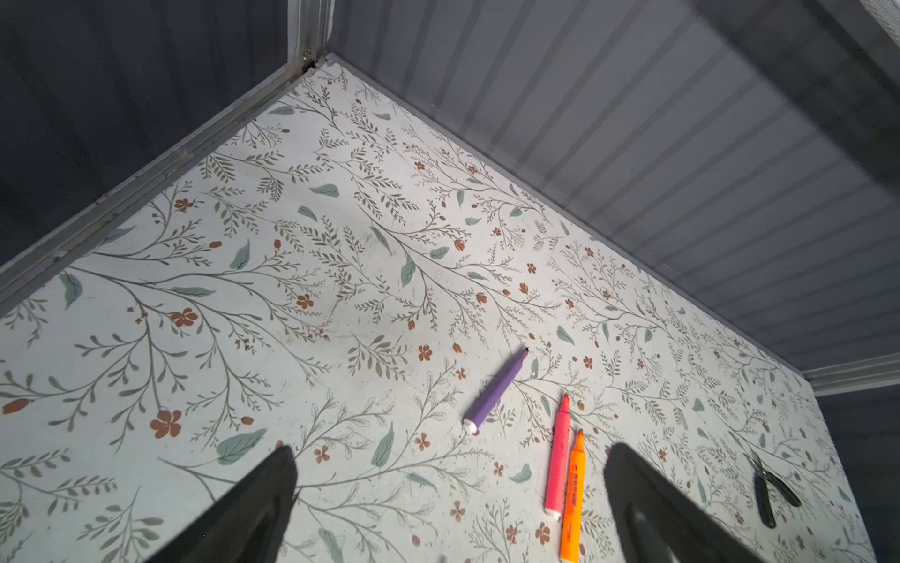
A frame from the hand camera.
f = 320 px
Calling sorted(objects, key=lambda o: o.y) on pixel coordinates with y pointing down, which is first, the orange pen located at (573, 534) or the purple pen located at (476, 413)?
The purple pen
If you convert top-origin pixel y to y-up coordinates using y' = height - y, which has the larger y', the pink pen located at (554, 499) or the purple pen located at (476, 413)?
The purple pen
